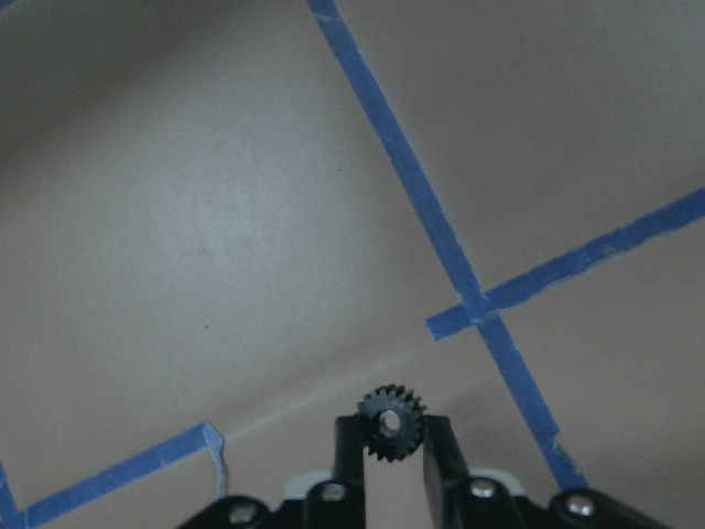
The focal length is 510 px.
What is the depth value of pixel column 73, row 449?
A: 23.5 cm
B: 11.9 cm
A
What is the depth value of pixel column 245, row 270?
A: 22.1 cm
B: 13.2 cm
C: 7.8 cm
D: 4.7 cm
A
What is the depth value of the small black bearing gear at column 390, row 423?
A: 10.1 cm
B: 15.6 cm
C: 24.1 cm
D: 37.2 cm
B
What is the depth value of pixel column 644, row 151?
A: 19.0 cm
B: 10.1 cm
A
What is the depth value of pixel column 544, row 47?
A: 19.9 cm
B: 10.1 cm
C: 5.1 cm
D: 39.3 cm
A
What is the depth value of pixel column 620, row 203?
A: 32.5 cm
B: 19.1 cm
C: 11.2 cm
B
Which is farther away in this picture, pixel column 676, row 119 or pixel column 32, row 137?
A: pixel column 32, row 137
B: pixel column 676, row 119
A
